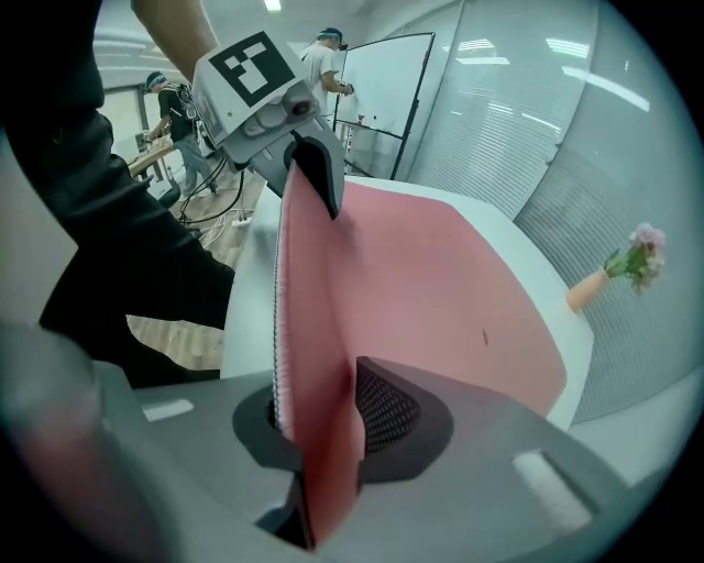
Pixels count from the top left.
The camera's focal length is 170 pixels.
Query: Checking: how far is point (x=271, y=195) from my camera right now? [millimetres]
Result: 259 millimetres.
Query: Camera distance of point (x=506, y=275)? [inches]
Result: 7.9 inches.
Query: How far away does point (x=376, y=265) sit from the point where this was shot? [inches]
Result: 6.4 inches.
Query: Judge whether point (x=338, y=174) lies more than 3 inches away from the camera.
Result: Yep.
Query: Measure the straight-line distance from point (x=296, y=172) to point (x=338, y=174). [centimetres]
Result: 4.7 centimetres.
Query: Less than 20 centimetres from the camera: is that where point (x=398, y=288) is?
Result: Yep.
